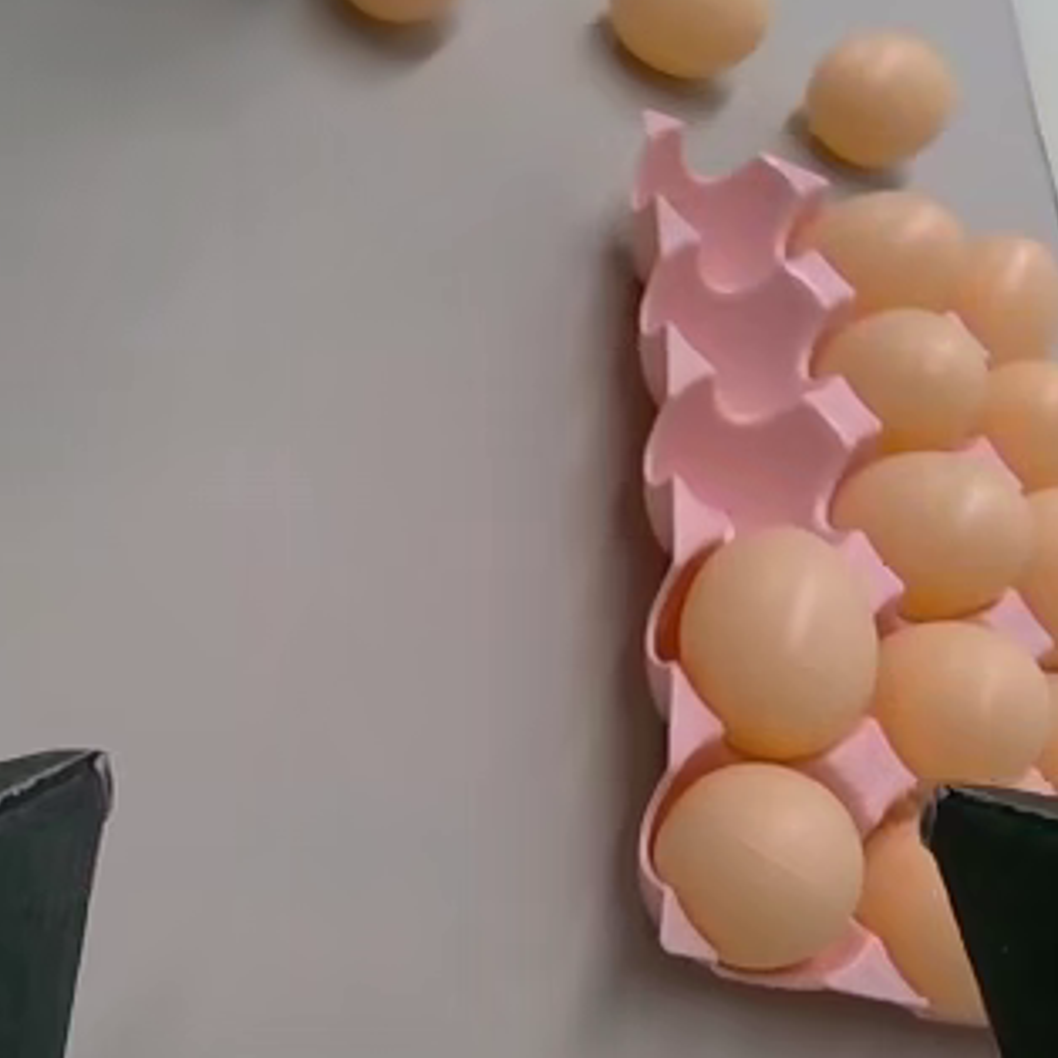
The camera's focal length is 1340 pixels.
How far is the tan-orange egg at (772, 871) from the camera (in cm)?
23.5
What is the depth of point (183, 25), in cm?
31.3
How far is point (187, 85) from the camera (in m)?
0.304
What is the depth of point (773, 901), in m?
0.231
